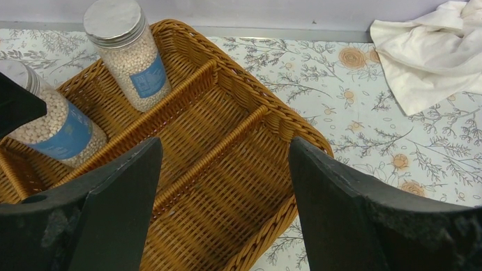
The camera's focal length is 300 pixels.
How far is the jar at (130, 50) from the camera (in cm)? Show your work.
True size ≈ 5.6 cm
Endpoints: (105, 65), (152, 37)
Size in the image = √((152 − 105)² + (65 − 37)²) = 55 px
Depth = focal length × true size / size in the image = 300 × 5.6 / 55 = 30.5 cm
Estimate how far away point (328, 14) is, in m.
0.47
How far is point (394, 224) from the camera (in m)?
0.06
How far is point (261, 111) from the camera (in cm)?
34.4
